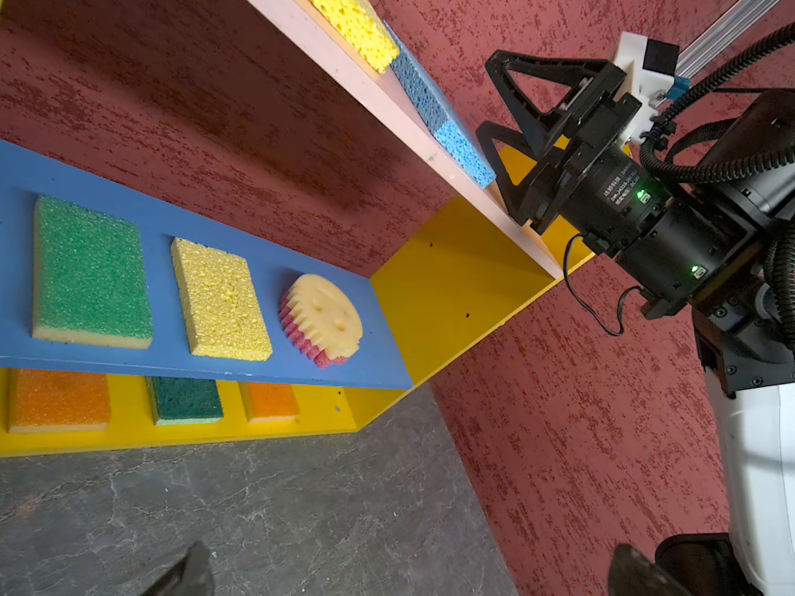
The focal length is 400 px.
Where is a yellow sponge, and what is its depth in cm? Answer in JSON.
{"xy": [227, 332], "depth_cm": 37.7}
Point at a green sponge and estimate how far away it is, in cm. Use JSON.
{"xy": [89, 283], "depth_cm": 30.0}
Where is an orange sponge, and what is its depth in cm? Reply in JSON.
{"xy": [57, 401], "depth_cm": 36.0}
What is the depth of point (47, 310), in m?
0.269
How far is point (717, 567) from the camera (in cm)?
34.3
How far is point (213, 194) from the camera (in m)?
0.596
